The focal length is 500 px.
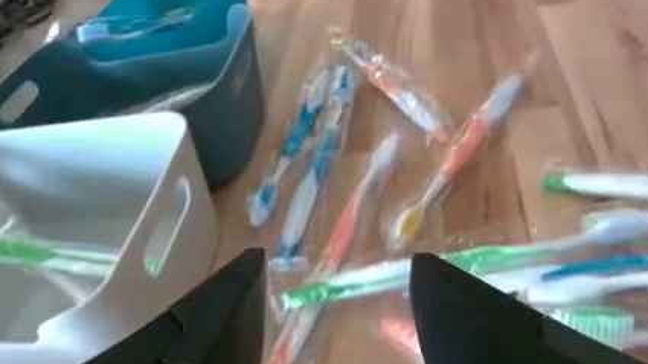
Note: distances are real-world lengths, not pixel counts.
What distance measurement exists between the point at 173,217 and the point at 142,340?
7.37 inches

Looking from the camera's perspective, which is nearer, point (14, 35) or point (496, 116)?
point (496, 116)

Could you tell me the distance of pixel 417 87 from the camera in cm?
38.0

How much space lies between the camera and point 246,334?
80 millimetres

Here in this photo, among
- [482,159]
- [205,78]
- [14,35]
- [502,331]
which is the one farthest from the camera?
[14,35]

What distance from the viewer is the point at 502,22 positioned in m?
0.428

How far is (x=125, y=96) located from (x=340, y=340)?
1.047 feet

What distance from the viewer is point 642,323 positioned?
0.211 m

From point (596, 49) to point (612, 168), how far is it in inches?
5.10

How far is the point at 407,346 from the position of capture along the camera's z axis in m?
0.224

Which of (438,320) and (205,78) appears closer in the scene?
(438,320)

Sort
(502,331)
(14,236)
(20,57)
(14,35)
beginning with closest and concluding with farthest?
(502,331) → (14,236) → (20,57) → (14,35)

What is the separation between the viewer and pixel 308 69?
44.2 cm

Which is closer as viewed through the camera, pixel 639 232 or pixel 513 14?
pixel 639 232

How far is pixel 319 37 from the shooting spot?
1.584 ft

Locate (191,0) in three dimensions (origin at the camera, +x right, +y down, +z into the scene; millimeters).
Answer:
(-154, -210, 567)

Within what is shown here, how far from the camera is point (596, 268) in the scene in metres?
0.231

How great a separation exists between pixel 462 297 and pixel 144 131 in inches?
9.54

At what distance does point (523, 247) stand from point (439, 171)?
79 mm

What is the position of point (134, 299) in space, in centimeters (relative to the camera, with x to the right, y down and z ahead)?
(-8.3, 5.1, 21.0)

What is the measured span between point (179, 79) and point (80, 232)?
0.156 meters

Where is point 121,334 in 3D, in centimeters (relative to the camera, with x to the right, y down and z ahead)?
(-8.7, 6.5, 20.4)

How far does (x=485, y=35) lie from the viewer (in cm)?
41.9
